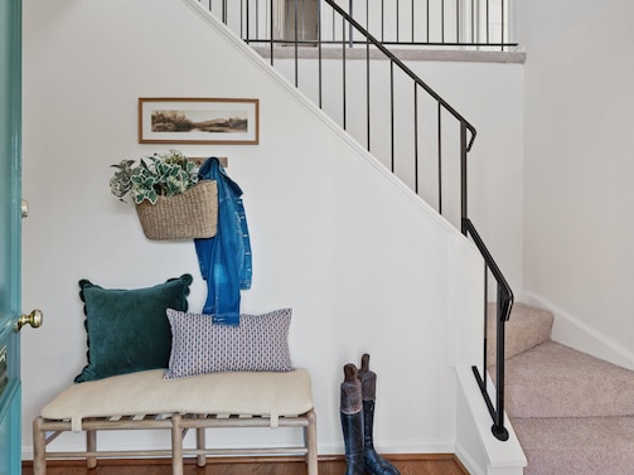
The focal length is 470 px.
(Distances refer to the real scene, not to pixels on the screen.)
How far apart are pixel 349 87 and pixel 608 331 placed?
2.19 m

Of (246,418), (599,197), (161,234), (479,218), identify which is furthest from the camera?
(479,218)

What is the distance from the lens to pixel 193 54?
7.99ft

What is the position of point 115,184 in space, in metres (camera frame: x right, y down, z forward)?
(-0.96, -0.25, 2.19)

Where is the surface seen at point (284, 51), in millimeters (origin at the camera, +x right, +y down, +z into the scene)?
(-228, -1283, 3215)

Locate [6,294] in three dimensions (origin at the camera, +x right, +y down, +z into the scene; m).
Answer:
(-0.73, 0.13, 1.07)

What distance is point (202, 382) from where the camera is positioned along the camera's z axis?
1968mm

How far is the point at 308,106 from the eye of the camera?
2.46 meters

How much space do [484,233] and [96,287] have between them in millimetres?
2606

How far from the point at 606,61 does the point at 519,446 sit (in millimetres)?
2139

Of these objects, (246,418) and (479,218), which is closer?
(246,418)

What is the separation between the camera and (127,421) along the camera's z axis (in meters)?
1.82

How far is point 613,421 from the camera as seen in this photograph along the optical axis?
2377 millimetres

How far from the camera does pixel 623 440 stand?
219 cm

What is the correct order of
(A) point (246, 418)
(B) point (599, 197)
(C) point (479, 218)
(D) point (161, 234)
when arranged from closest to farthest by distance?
(A) point (246, 418)
(D) point (161, 234)
(B) point (599, 197)
(C) point (479, 218)

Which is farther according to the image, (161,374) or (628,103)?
(628,103)

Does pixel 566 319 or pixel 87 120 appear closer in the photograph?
pixel 87 120

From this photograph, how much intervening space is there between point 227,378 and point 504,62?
9.55 ft

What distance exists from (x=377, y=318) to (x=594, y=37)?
6.84ft

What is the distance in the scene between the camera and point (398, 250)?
2.47m

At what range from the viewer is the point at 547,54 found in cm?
318

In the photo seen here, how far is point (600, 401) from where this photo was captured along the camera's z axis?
2.43 meters

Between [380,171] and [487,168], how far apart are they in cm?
133
